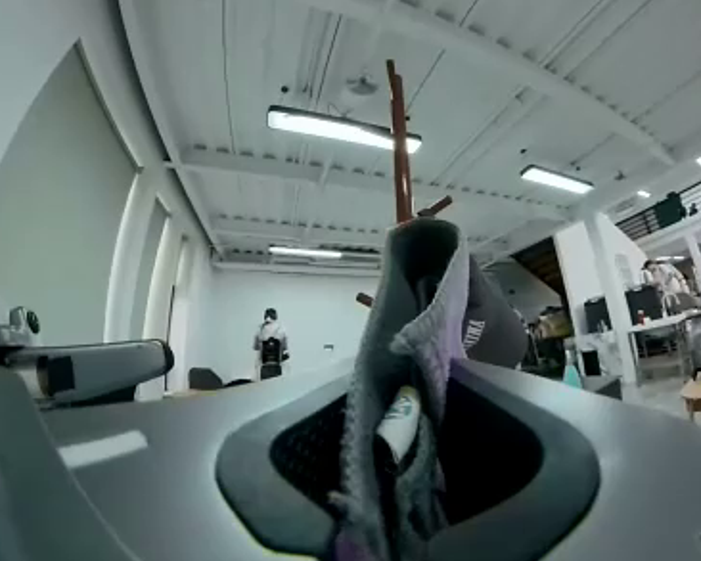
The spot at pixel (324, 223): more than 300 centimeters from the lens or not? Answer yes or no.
Yes

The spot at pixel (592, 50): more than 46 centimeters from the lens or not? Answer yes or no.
Yes

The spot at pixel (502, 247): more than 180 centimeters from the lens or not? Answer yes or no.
Yes

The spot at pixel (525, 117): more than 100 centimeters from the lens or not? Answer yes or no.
Yes

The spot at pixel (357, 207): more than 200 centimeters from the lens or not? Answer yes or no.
Yes

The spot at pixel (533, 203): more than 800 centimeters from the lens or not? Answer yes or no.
No

